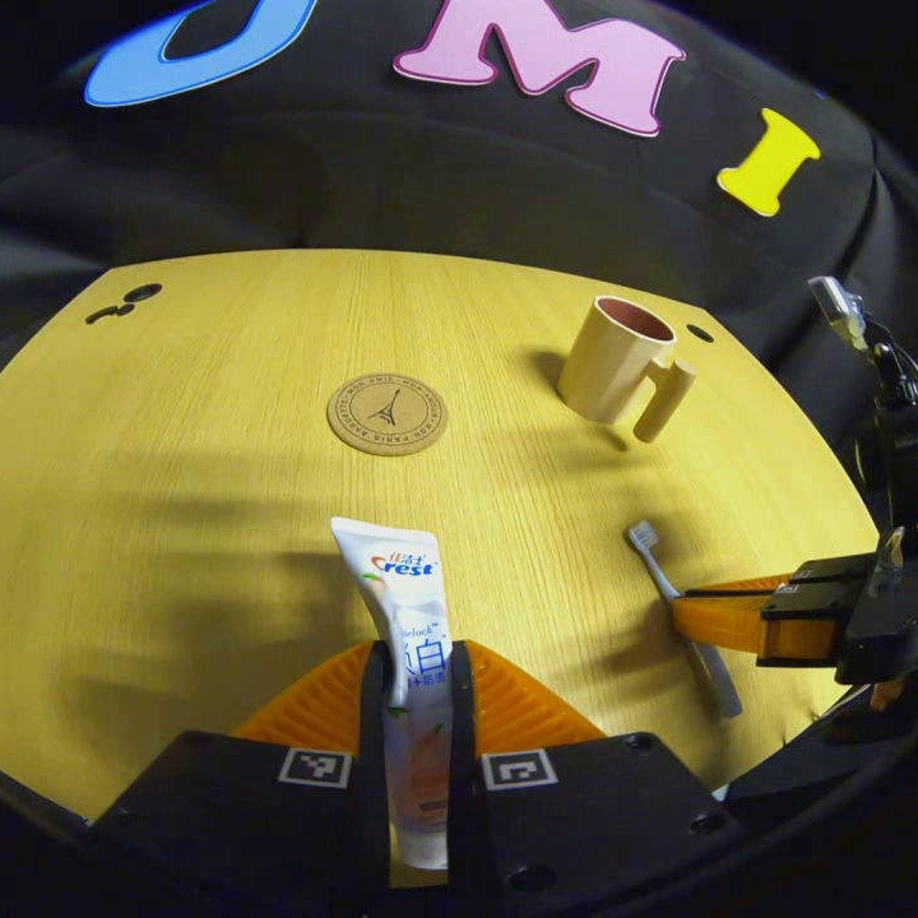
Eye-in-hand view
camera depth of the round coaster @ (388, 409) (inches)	12.2
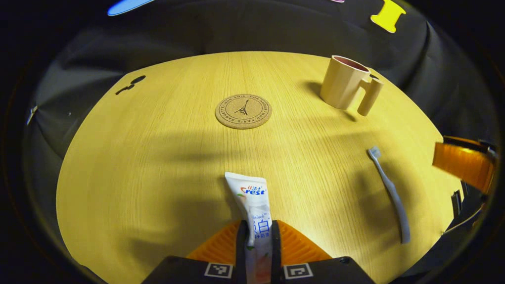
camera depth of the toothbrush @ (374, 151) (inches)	8.4
